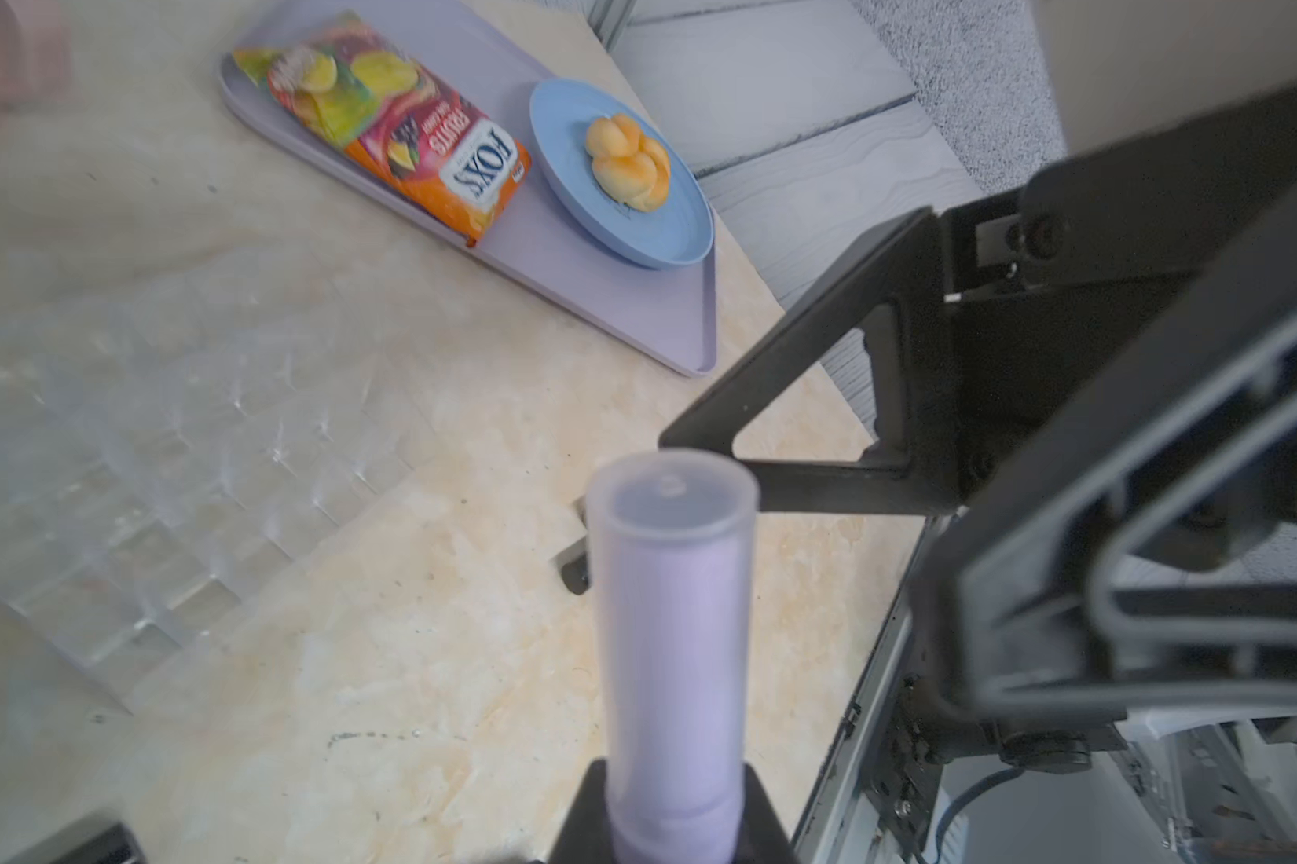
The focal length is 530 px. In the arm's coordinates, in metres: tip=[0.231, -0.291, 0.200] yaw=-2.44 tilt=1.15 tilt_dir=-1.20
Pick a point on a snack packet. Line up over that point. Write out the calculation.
Snack packet: at (406, 131)
Spot straight below the gripper: (395, 813)
Gap right in the image ≈ -0.090 m (as if seen from straight overhead; perspective puts the point's pixel right of the landing spot)
Gap up in the image ≈ 0.341 m
Image right, in the arm's axes = (cos(yaw), sin(yaw)) = (cos(-2.44), sin(-2.44)) = (-0.764, -0.645)
Image up, in the arm's axes = (-sin(yaw), cos(yaw)) = (0.645, -0.764)
Move = gap right * image right + gap up * image up = -0.090 * (-0.764, -0.645) + 0.341 * (0.645, -0.764) = (0.289, -0.202) m
Goal = tip + move = (0.231, -0.291) + (0.289, -0.202) = (0.520, -0.493) m
Length of the move = sqrt(0.289^2 + (-0.202)^2) = 0.353 m
Already lined up (within 0.02 m)? 0.353 >= 0.02, so no
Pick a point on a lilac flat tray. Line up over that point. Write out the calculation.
Lilac flat tray: at (599, 288)
Spot straight below the gripper: (395, 813)
Gap right in the image ≈ 0.068 m
Gap up in the image ≈ 0.345 m
Image right, in the arm's axes = (cos(yaw), sin(yaw)) = (cos(-2.44), sin(-2.44)) = (-0.764, -0.645)
Image up, in the arm's axes = (-sin(yaw), cos(yaw)) = (0.645, -0.764)
Move = gap right * image right + gap up * image up = 0.068 * (-0.764, -0.645) + 0.345 * (0.645, -0.764) = (0.171, -0.307) m
Goal = tip + move = (0.231, -0.291) + (0.171, -0.307) = (0.402, -0.598) m
Length of the move = sqrt(0.171^2 + (-0.307)^2) = 0.351 m
Already lined up (within 0.02 m)? 0.351 >= 0.02, so no
